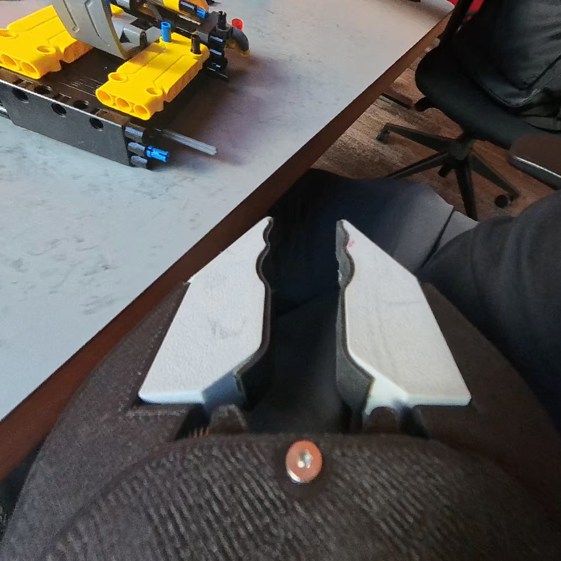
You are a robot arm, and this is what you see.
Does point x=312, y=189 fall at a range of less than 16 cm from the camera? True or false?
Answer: False.
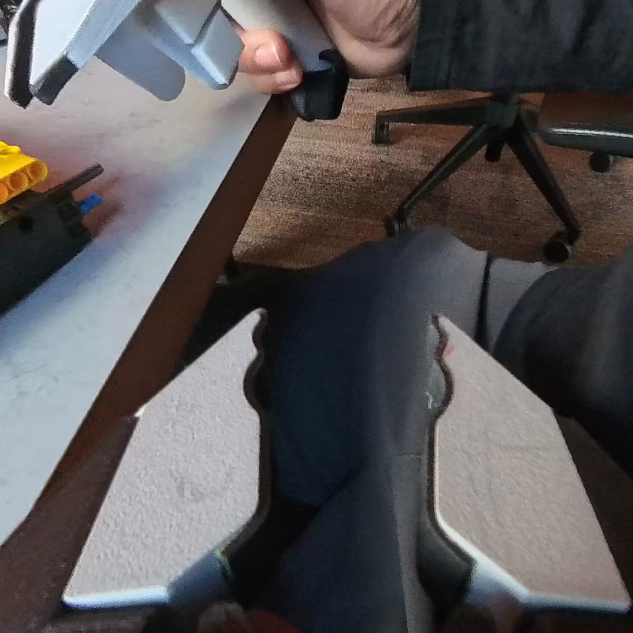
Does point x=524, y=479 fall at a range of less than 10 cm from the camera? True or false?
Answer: True.
